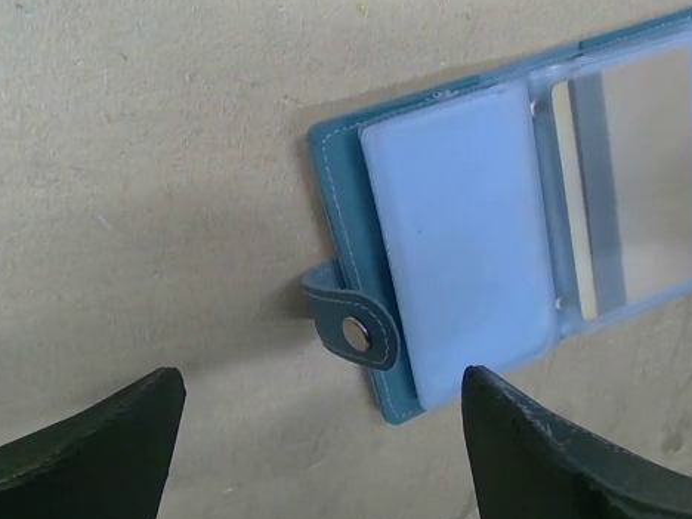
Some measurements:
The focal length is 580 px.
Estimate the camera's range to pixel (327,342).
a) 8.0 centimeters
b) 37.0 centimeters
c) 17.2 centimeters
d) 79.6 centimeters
c
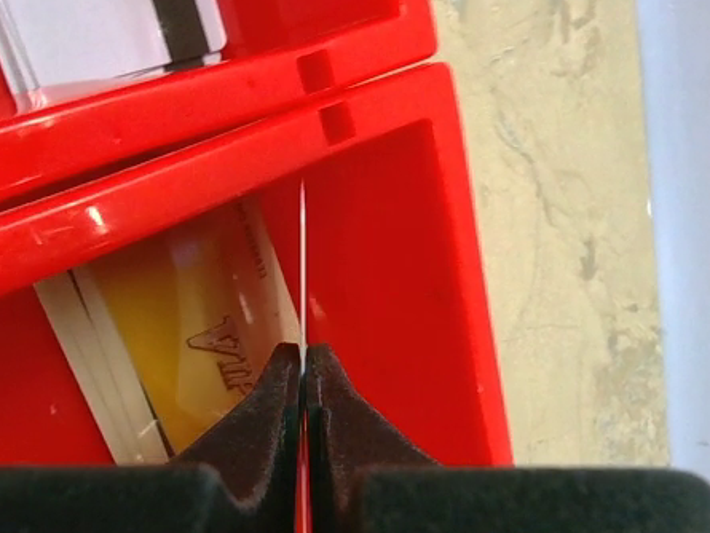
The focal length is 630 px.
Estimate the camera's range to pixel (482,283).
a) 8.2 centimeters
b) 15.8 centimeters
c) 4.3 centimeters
b
